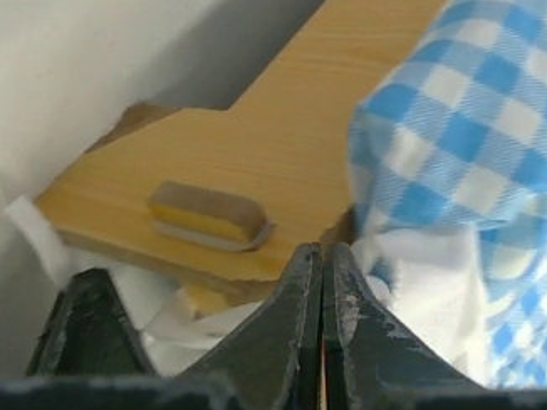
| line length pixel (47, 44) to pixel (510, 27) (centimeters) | 14 |
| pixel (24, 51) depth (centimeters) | 21 |
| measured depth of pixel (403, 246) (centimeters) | 16 |
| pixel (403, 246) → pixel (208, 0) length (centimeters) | 16 |
